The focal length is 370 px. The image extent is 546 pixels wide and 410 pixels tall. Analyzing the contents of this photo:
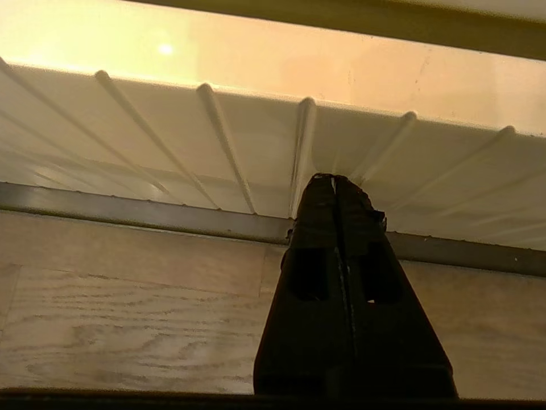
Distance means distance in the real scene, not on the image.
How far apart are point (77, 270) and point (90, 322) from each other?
6.9 centimetres

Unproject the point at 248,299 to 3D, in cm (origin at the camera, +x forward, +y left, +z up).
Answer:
(47.7, 3.1, -12.2)

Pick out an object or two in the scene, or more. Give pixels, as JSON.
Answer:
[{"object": "handle", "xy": [103, 208]}]

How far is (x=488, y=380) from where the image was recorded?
0.447m

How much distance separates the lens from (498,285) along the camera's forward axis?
1.544ft

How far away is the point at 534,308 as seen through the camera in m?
0.463

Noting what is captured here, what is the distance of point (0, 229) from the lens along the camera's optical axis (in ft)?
1.642

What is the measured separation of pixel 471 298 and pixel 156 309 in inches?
16.30

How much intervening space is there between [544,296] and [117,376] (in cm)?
56.6

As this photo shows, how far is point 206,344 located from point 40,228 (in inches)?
10.49

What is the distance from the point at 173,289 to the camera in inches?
18.95

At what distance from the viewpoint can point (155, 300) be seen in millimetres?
479

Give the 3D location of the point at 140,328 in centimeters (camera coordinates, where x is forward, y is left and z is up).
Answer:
(47.3, 16.7, -15.7)

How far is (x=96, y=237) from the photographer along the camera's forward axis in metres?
0.496

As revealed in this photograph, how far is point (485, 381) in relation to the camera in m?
0.447
